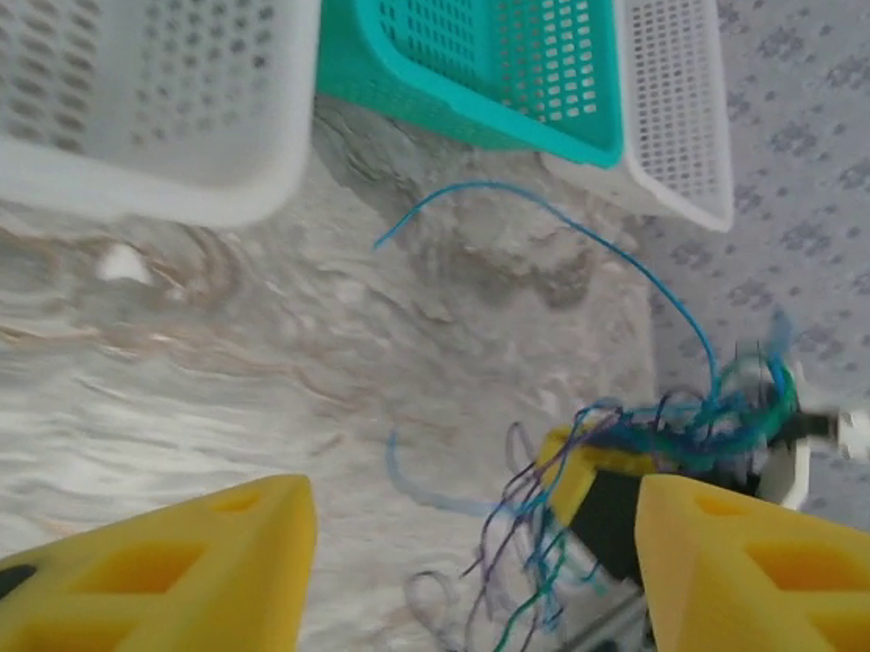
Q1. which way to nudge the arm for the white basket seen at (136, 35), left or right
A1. left

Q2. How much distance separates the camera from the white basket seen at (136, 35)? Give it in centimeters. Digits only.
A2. 26.6

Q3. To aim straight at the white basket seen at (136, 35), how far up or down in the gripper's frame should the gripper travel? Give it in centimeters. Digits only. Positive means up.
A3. 5.3

